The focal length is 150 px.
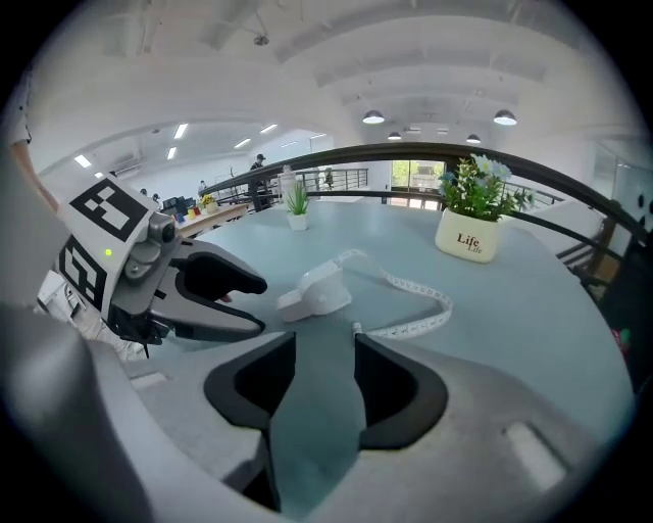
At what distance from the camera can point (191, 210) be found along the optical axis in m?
1.145

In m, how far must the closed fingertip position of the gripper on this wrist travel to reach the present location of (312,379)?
0.051

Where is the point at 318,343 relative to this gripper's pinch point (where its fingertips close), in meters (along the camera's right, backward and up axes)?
(0.004, -0.036, -0.032)

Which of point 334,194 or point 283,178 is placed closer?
point 283,178

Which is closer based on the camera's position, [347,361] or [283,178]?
[347,361]

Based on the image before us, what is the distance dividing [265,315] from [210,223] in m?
1.163

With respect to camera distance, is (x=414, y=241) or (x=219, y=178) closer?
(x=414, y=241)

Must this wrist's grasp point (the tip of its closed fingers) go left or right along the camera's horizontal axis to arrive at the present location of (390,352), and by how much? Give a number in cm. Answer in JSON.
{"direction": "right", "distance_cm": 4.3}

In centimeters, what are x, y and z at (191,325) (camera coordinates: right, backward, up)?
(-9.4, -8.7, -4.9)

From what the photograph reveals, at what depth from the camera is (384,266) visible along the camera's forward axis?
0.804 ft

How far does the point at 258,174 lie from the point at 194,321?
4.267 feet

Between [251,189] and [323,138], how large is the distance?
4.487 metres

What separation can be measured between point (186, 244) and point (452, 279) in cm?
35.4

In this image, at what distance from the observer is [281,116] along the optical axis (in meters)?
2.822

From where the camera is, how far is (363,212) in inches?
20.88

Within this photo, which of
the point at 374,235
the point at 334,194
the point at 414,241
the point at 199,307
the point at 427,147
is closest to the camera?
the point at 199,307

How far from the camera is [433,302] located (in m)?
0.165

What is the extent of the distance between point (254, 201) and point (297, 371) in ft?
4.767

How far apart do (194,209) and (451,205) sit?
6.081ft

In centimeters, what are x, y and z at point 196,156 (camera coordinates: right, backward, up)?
(-422.1, -379.2, 341.8)

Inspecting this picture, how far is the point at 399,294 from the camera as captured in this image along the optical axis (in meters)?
0.186

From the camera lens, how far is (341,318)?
167mm

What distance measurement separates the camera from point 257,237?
0.422 meters

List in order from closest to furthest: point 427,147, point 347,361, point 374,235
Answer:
point 347,361, point 374,235, point 427,147

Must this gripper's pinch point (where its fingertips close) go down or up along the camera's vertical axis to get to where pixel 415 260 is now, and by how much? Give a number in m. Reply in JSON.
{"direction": "up", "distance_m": 0.048}

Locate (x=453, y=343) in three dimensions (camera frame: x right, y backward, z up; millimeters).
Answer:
(132, -115, -86)

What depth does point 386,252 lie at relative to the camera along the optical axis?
28.1 centimetres
